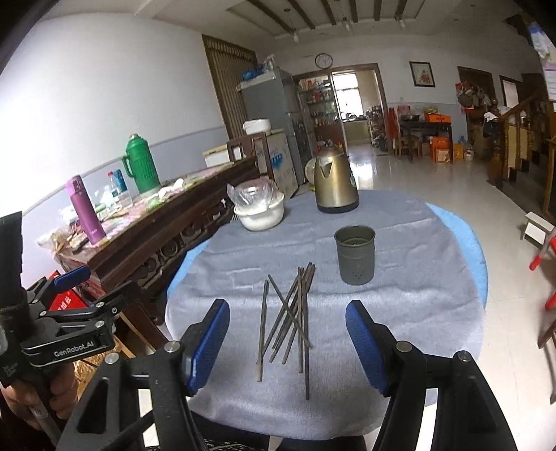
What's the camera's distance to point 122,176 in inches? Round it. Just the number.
44
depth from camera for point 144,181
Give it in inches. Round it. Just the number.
37
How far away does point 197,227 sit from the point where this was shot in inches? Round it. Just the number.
32
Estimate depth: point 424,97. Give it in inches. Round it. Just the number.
129
